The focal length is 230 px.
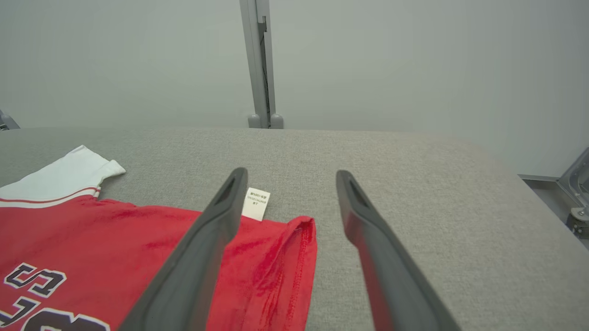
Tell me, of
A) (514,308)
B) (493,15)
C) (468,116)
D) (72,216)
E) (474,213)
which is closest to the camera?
(514,308)

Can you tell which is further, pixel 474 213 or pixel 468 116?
pixel 468 116

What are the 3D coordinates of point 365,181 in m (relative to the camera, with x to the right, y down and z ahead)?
(0.091, 0.025, 0.283)

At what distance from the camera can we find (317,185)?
0.907 feet

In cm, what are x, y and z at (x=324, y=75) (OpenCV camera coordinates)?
(8.2, -22.9, 58.6)

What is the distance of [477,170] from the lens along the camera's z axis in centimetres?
30.8

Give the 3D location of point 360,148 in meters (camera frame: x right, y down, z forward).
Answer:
(0.104, -0.022, 0.345)

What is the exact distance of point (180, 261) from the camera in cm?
6.0

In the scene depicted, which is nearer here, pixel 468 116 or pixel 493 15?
pixel 493 15

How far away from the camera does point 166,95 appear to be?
0.657 metres

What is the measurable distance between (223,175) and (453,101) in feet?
2.059

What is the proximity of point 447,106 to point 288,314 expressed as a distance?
26.18 inches

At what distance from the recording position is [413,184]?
28.1 cm

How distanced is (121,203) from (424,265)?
31.3 centimetres

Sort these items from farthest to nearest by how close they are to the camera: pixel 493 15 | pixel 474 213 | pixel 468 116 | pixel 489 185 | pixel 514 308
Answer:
pixel 468 116 > pixel 493 15 > pixel 489 185 > pixel 474 213 > pixel 514 308

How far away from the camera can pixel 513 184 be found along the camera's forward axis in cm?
28.8

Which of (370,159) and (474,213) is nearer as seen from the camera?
(474,213)

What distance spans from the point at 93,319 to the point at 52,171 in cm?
25.8

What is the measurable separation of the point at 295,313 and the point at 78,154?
1.294 feet

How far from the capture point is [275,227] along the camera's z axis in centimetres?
22.6

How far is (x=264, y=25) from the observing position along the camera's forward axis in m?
0.528

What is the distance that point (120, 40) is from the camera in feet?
1.867

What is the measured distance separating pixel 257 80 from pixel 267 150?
34.7 centimetres
